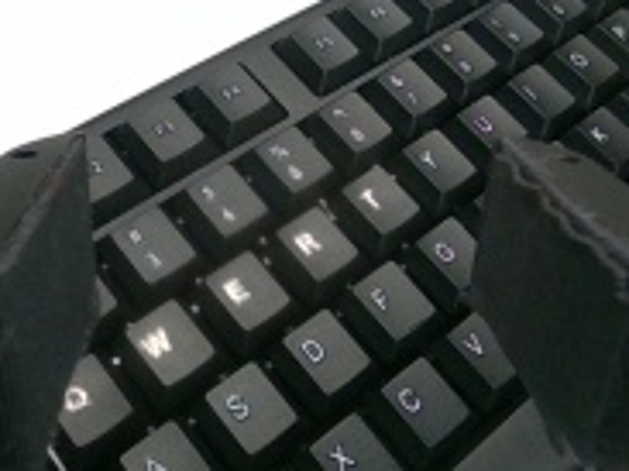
| true distance the spot at pixel (441, 146) to the spot at pixel (111, 180) | 8 centimeters. |
| keyboard visible | True. |
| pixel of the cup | Not in view. |
| the spot at pixel (1, 280) z distance from camera | 7 centimeters. |
